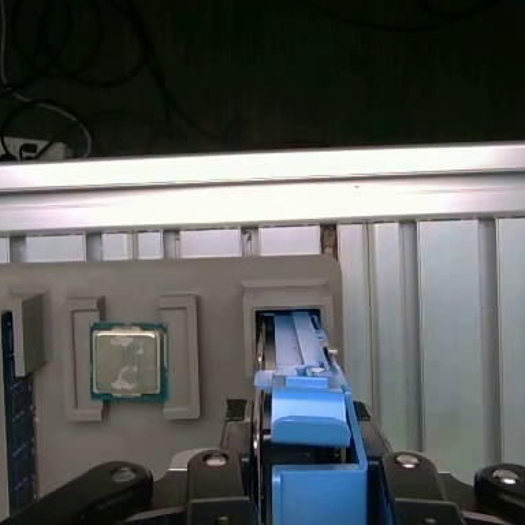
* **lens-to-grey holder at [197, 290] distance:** 11 inches
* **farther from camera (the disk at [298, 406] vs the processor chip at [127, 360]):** the processor chip
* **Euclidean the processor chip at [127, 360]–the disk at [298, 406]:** 6 inches
